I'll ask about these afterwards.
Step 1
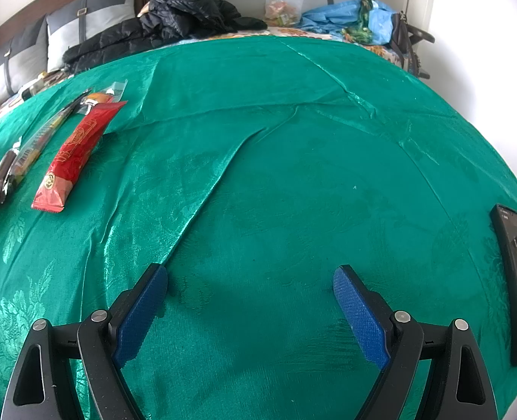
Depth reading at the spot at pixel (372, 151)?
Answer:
174mm
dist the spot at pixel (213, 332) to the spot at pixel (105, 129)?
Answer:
195mm
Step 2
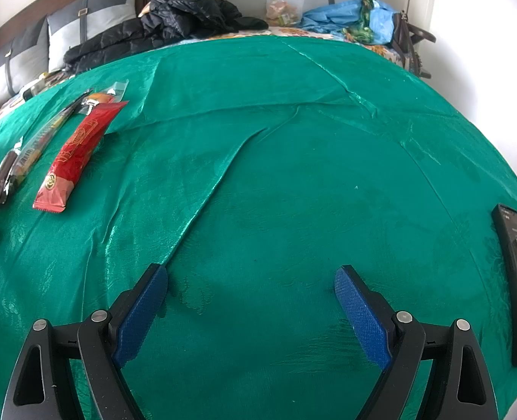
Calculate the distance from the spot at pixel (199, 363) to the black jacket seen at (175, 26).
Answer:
942mm
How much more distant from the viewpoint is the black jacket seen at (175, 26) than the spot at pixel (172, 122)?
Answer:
417mm
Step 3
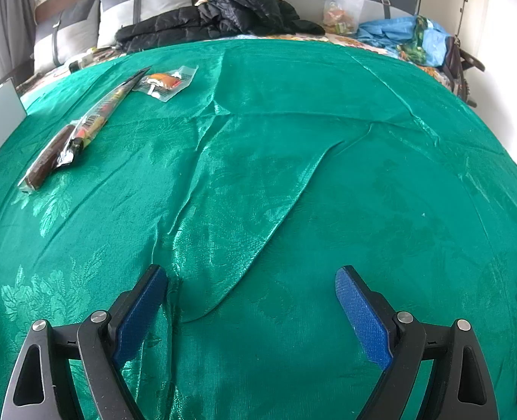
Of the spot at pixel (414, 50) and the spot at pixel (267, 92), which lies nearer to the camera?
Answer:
The spot at pixel (267, 92)
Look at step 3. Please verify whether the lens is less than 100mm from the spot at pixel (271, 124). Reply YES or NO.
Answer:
NO
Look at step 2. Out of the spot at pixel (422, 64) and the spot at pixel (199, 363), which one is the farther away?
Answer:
The spot at pixel (422, 64)
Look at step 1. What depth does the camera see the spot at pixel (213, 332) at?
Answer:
96mm
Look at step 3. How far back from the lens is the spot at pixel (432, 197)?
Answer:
145mm
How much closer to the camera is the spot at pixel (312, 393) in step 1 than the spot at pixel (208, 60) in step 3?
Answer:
224mm
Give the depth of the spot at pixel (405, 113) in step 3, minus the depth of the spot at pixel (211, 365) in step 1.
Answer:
134mm
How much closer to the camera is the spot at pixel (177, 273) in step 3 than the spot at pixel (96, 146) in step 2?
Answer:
62mm
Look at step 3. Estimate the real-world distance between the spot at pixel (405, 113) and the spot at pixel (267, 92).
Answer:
167mm
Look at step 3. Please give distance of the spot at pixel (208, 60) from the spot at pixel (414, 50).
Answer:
1029mm
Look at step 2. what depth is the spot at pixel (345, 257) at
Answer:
120mm
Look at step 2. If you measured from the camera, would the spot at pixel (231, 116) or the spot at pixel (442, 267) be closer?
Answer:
The spot at pixel (442, 267)
